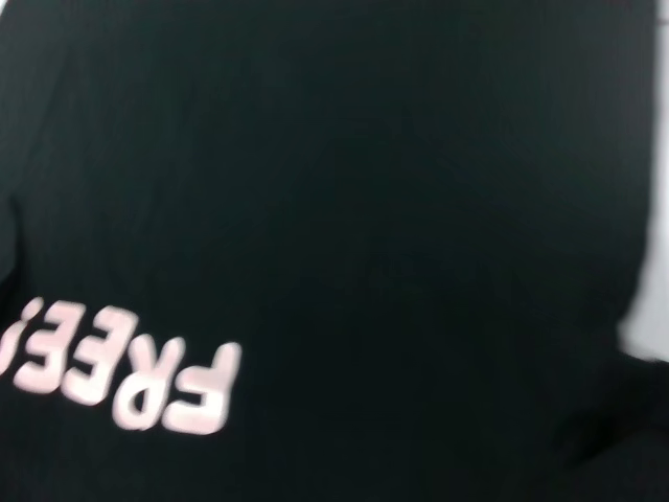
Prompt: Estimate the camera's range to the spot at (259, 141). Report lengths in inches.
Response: 15.1

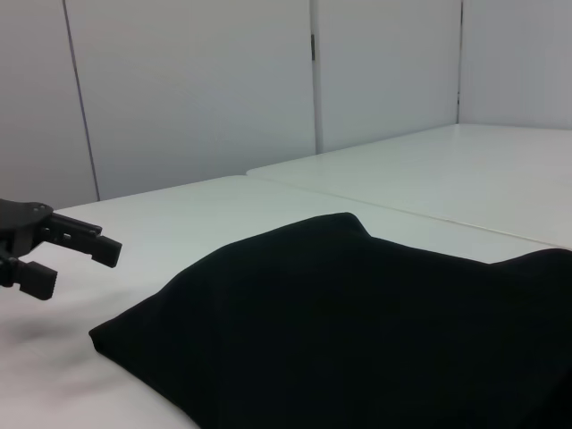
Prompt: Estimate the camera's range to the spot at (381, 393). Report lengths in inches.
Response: 11.5

